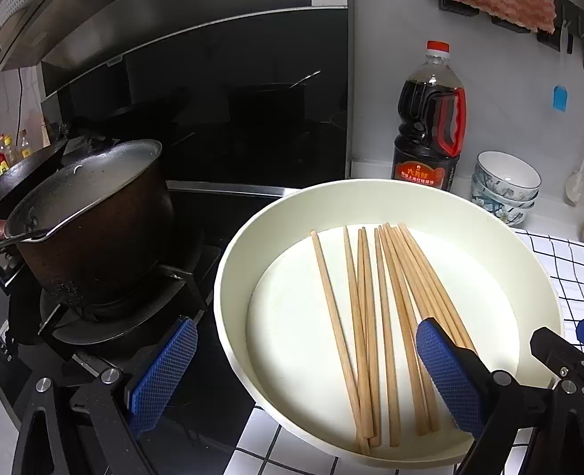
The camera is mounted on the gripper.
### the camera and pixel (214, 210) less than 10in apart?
Nope

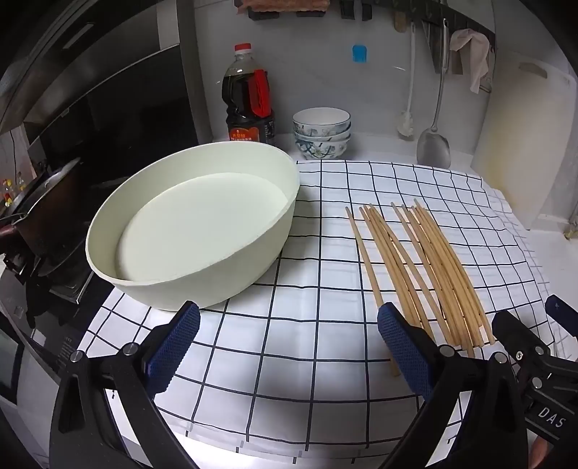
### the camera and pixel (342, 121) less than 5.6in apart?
Nope

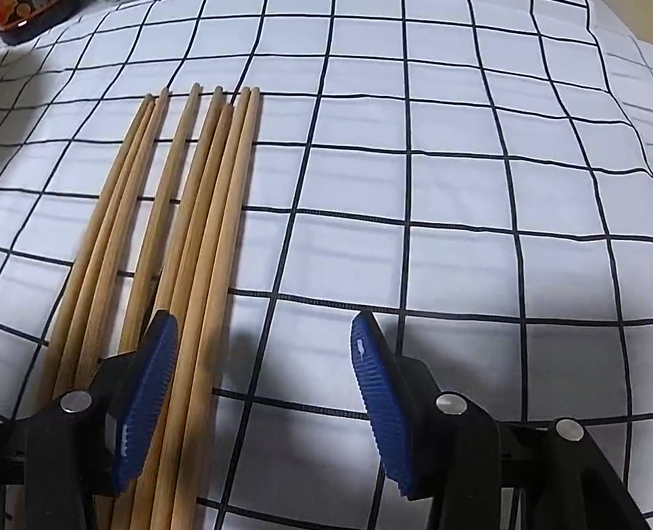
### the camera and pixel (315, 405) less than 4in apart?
Nope

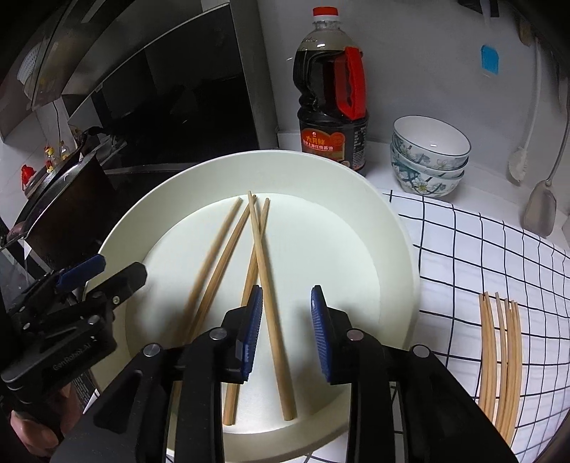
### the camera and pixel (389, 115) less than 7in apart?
Nope

